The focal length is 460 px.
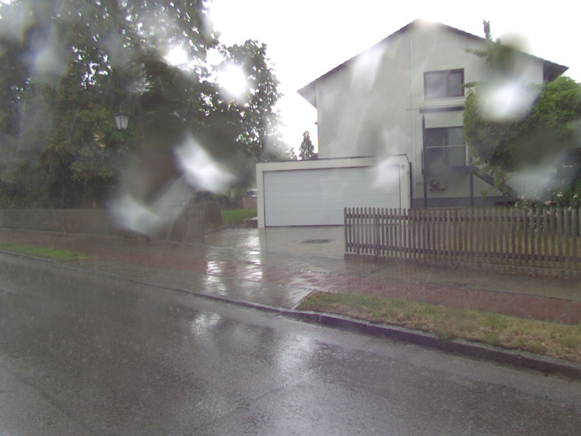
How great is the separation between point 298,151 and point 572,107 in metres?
52.1

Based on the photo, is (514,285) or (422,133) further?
(422,133)

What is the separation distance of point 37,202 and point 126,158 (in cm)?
752

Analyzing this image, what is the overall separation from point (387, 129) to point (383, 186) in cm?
665

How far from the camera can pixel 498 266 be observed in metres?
8.04

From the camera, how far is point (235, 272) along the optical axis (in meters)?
9.62

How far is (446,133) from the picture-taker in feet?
73.8

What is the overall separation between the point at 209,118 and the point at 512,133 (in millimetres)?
14572

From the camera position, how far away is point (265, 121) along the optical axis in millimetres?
21722

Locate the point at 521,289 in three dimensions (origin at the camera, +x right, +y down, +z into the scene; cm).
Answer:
(395, 118, 770)

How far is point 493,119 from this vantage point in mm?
11166

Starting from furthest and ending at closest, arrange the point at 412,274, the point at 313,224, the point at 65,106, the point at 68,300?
the point at 68,300 → the point at 65,106 → the point at 313,224 → the point at 412,274

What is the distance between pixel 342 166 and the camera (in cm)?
1778

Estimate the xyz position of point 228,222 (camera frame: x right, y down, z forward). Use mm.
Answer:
(-2702, 173, 20502)

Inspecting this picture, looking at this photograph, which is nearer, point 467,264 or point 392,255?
point 467,264

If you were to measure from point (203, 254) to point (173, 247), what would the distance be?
6.83 feet

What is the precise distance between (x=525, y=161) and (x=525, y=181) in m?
11.3

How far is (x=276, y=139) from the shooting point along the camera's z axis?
71.8ft

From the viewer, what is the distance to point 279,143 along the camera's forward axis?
846 inches

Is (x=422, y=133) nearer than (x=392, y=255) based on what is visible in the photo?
No

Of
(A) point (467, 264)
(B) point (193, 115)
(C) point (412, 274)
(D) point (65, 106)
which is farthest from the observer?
(B) point (193, 115)

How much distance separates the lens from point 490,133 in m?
11.4

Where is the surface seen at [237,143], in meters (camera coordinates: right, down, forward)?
(-2.42, -3.36, 21.51)
